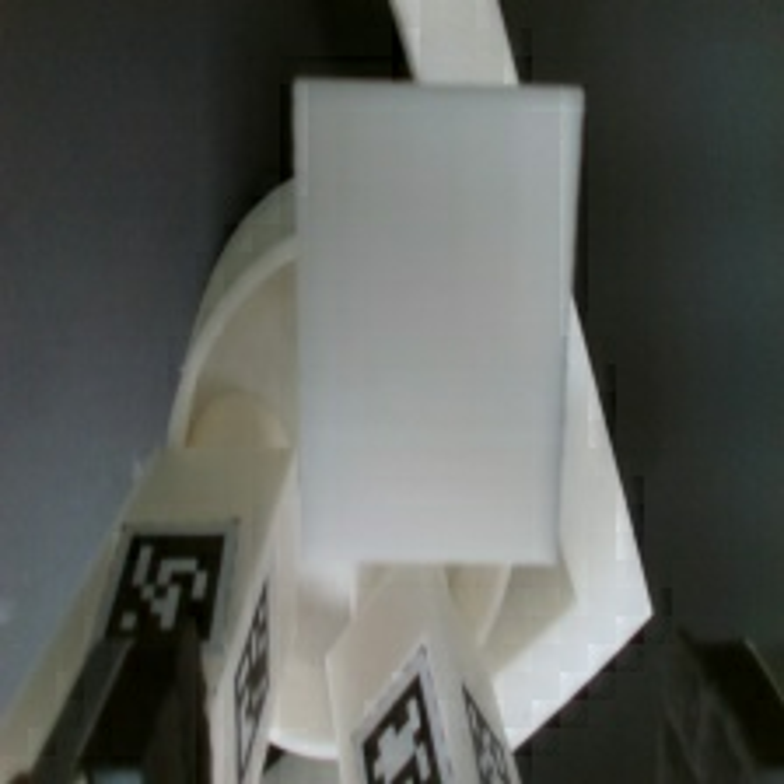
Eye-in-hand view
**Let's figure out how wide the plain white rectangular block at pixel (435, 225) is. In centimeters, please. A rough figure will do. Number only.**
3

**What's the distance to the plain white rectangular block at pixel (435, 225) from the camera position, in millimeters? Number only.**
68

